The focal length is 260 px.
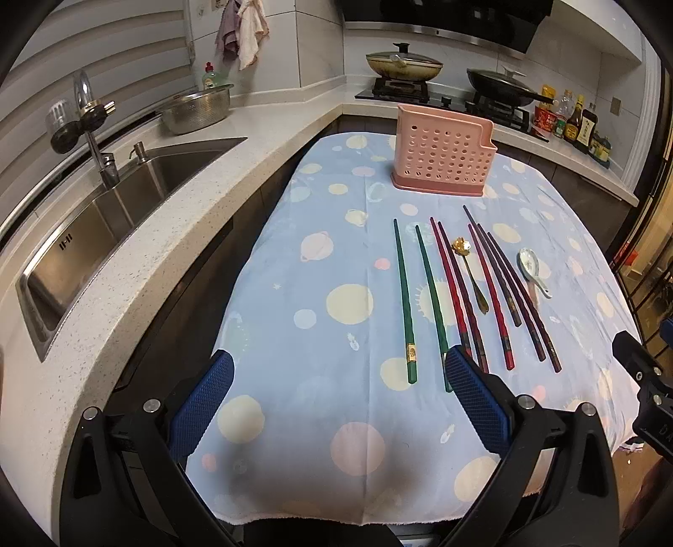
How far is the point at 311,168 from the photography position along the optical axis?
1.596 feet

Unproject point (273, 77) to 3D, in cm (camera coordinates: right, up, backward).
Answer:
(-22.2, 67.8, -69.0)

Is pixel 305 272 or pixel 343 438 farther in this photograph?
pixel 305 272

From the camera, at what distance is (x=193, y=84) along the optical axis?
0.718 metres

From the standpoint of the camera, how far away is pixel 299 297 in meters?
0.285

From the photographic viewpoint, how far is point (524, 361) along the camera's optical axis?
219 millimetres

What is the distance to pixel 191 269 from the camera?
295 millimetres

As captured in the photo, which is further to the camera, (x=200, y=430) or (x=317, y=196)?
(x=317, y=196)

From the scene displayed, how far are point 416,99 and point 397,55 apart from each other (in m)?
0.192

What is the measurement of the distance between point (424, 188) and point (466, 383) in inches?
16.04

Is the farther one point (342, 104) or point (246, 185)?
point (342, 104)

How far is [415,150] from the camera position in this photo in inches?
14.94

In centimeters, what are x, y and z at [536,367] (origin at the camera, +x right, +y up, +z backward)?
(22.3, -10.5, -21.2)

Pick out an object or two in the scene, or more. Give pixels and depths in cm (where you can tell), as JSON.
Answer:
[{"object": "steel sink", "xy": [105, 218]}, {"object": "green chopsticks", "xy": [405, 304], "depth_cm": 27.7}, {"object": "steel bowl", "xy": [195, 111], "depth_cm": 57.5}]

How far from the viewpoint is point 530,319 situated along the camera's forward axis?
0.249 m

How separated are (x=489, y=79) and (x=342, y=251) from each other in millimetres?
956

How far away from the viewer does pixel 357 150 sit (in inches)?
21.49

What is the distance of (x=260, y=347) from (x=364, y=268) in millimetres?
151
